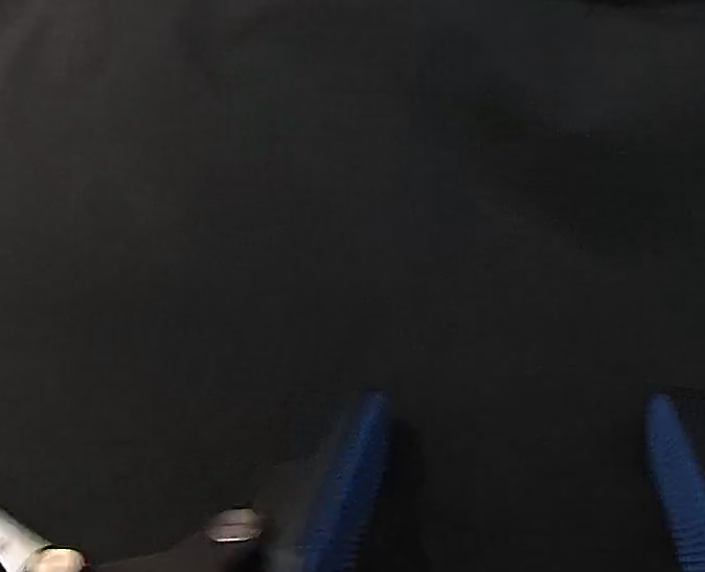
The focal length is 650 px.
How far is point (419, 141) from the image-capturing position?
5.83 inches

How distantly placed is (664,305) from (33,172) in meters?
0.19

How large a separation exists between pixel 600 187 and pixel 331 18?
0.09 meters

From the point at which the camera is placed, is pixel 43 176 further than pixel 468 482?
Yes

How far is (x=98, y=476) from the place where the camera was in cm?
15.3

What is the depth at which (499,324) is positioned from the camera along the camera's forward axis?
13.1cm

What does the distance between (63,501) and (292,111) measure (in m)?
0.12

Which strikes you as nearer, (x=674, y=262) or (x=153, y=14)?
(x=674, y=262)

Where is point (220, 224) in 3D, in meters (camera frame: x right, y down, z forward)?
(-0.033, -0.015, 0.160)

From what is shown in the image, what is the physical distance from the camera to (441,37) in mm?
156

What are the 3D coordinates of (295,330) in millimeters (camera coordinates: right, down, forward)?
(-13, 10, 147)

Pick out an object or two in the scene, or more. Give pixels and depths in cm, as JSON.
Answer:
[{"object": "garment", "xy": [580, 181], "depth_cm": 13.3}]

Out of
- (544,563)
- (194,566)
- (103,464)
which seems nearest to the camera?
(194,566)

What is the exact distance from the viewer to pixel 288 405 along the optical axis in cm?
14.1

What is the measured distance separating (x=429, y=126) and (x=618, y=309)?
0.200 ft

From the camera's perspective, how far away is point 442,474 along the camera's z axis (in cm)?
12.4

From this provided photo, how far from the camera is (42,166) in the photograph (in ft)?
0.64

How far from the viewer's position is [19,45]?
0.23 m
